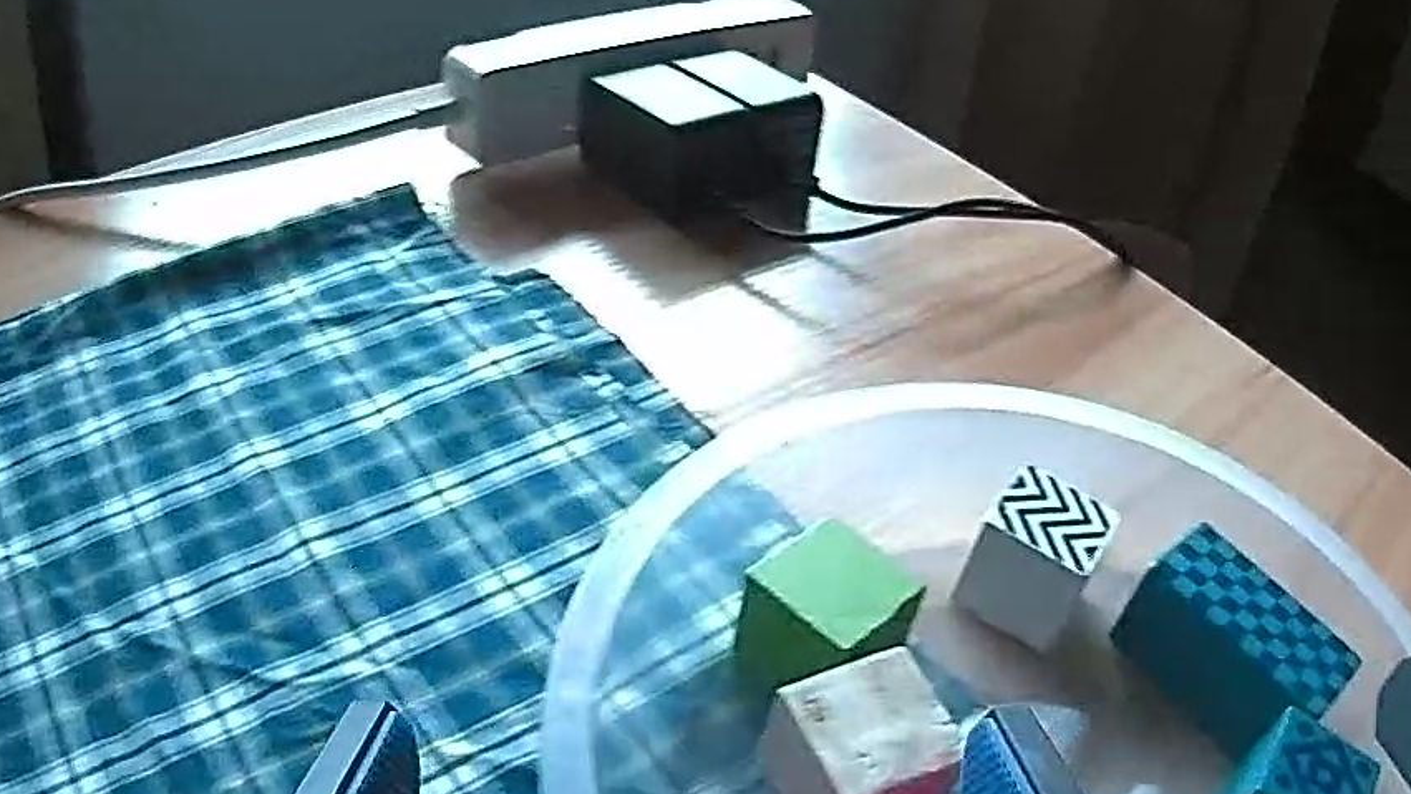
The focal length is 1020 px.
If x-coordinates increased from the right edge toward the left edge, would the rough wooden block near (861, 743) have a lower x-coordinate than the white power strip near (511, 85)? yes
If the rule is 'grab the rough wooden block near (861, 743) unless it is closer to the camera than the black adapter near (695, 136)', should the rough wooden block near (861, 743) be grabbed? no
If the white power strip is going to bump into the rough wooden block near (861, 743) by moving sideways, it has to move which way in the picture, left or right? right
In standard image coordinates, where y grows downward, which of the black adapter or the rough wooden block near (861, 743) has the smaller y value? the black adapter
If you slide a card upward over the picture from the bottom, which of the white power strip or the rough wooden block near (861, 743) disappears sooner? the rough wooden block
